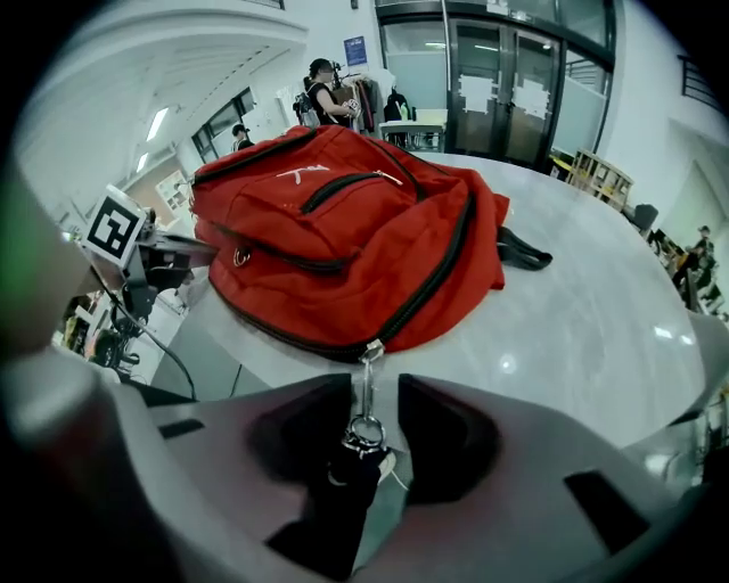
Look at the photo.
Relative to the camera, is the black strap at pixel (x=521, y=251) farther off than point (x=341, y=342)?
yes
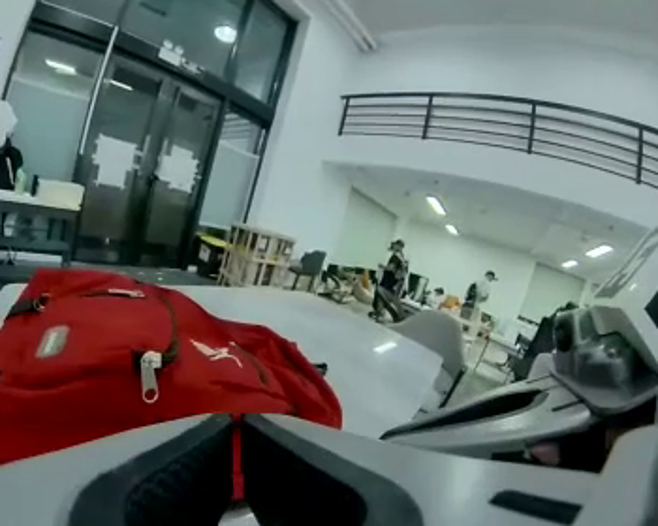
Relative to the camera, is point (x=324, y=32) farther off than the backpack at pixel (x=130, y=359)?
yes
